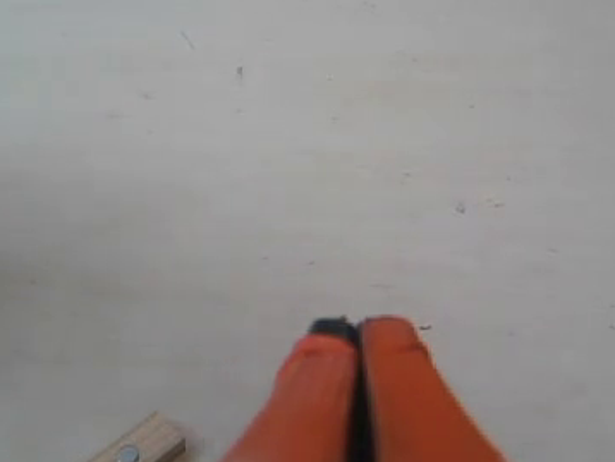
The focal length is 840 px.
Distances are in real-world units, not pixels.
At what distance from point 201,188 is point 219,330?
9.9cm

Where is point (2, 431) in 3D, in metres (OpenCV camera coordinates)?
(-0.113, 0.074, 0.334)

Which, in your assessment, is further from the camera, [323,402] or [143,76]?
[143,76]

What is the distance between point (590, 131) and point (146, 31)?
0.980ft

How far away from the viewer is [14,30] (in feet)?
1.903

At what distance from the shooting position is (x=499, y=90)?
19.19 inches

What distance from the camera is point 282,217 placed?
0.415m

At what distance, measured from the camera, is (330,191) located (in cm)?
42.7

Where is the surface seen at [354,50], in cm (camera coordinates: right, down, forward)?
(3.0, -11.5, 53.3)

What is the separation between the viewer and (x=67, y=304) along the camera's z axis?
1.248ft

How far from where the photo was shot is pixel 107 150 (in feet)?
1.532

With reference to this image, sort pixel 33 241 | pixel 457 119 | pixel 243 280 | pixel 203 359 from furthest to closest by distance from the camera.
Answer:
pixel 457 119 > pixel 33 241 > pixel 243 280 > pixel 203 359

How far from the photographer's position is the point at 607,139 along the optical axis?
1.453 feet

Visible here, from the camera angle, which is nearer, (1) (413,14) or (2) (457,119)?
(2) (457,119)

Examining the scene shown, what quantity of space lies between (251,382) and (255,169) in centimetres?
13.8

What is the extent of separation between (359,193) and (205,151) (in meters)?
0.092

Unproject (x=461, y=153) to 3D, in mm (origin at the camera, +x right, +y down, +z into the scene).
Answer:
(81, -41, 443)

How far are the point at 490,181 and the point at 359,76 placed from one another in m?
0.126

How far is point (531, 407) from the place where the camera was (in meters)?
0.321

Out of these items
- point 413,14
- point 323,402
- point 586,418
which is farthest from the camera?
point 413,14

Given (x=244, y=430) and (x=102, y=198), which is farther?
(x=102, y=198)

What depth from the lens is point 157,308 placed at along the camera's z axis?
37.5 cm

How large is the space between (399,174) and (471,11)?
0.627 feet
